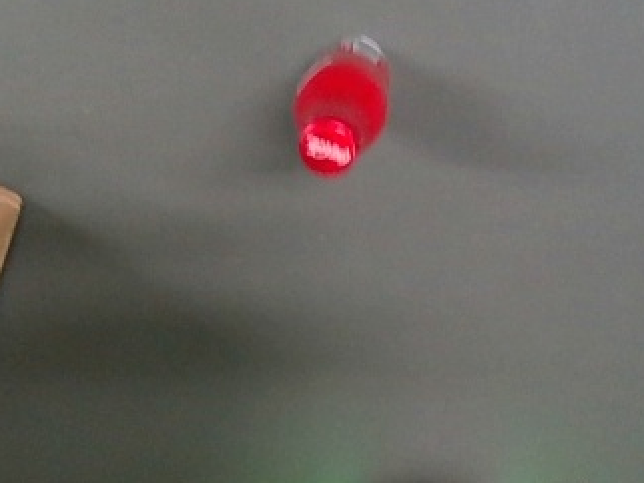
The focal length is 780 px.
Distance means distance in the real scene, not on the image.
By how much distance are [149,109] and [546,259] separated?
1.002 ft

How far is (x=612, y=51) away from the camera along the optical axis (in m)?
0.503

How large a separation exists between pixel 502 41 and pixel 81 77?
29.0cm

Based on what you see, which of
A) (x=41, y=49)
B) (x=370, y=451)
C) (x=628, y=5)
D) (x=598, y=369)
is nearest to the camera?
(x=628, y=5)

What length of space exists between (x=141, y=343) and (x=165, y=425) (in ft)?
0.255

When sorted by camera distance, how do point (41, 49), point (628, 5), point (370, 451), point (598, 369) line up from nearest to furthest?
1. point (628, 5)
2. point (41, 49)
3. point (598, 369)
4. point (370, 451)

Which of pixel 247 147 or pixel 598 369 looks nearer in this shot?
pixel 247 147

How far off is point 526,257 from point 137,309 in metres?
0.299

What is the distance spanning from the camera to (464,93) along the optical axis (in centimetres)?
52.3

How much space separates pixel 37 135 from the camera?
22.13 inches

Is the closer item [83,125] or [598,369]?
[83,125]

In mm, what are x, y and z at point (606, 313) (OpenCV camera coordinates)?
(215, 55, 574)

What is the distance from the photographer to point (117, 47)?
53.3 cm

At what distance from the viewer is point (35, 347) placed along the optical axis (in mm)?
629

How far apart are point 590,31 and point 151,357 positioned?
1.339 feet

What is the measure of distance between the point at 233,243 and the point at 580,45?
0.282 m

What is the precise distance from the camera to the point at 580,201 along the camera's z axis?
54.3 centimetres

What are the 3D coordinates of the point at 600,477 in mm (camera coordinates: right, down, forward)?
(231, 196, 630)

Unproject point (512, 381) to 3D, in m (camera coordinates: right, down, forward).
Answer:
(0.150, 0.110, 0.603)

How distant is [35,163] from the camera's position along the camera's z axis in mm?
570

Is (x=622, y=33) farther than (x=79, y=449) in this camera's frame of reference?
No

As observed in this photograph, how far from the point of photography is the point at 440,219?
55.8 cm

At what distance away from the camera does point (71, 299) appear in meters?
0.610
